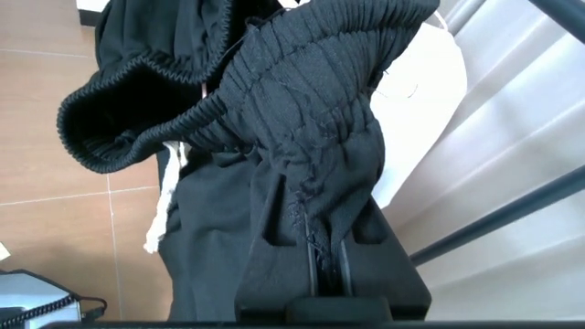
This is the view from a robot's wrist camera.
What's the distance from my viewpoint to the spot at column 407, row 60, in inches?

19.7

In this image, which is closer: the spot at column 414, row 156 or the spot at column 48, row 58?

spot at column 414, row 156

Estimate how far from the lens the spot at column 31, row 115 is. I need it in inches.

47.2

Need the farther of the spot at column 49, row 303 and the spot at column 474, row 279 from the camera.

spot at column 474, row 279

Determine whether the spot at column 143, row 298 is positioned at a distance of less than 20 inches from the camera.

nope

